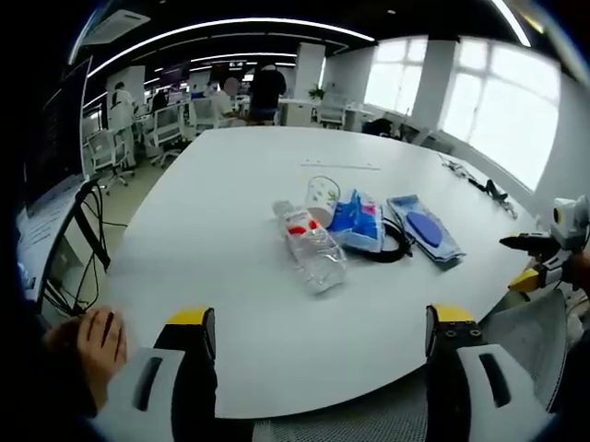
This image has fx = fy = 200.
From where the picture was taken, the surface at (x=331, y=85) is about 16.0 feet away.
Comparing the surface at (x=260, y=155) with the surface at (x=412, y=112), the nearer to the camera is the surface at (x=260, y=155).
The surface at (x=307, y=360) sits 0.6 feet from the camera.
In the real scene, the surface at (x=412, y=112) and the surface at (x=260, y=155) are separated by 10.6 feet, point to point.
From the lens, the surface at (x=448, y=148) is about 6.8 feet away.
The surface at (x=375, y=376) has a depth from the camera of 0.6 feet.
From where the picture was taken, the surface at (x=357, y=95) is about 13.3 feet away.
